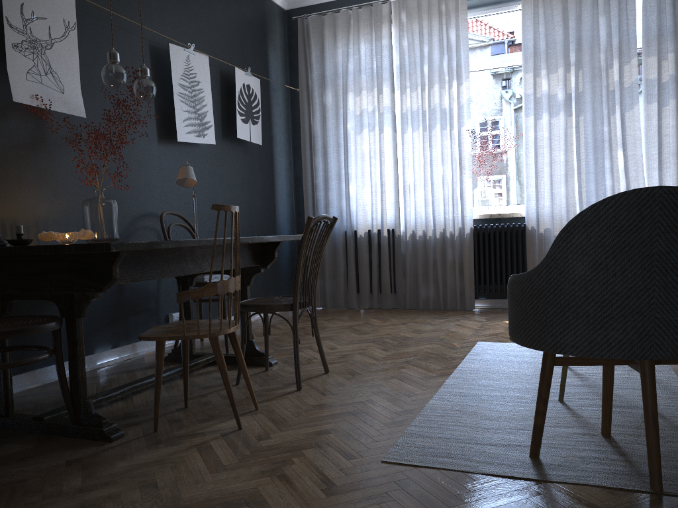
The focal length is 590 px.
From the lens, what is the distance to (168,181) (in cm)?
409

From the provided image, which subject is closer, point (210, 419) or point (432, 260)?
point (210, 419)

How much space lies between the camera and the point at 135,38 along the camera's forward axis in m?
3.80

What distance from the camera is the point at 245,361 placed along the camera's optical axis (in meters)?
3.31

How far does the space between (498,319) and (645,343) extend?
3.08 meters

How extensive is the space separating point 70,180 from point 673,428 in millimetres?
3123

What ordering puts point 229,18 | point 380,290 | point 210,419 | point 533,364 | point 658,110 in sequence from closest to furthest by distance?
1. point 210,419
2. point 533,364
3. point 658,110
4. point 229,18
5. point 380,290

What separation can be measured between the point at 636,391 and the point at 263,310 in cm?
167

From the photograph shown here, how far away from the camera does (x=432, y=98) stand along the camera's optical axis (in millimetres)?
5115

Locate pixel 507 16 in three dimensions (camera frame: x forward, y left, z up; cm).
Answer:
(524, -150, 221)

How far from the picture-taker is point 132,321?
147 inches

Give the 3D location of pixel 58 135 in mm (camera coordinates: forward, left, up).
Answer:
(3222, 1539, 700)

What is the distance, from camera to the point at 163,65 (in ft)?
13.3

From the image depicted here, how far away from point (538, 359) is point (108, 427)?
2154 millimetres

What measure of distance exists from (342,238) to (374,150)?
0.87 m

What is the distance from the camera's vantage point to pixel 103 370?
3.32 m

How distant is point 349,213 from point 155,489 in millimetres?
4002

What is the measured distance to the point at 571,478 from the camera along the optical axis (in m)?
1.66

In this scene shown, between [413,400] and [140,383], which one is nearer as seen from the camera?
[413,400]

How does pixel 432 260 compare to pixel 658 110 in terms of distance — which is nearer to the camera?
pixel 658 110

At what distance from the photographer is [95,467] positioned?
6.22 ft

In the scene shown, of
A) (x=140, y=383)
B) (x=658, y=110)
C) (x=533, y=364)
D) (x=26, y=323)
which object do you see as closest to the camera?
(x=26, y=323)

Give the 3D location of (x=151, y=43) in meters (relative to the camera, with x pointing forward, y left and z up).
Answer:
(3.95, 1.26, 1.48)
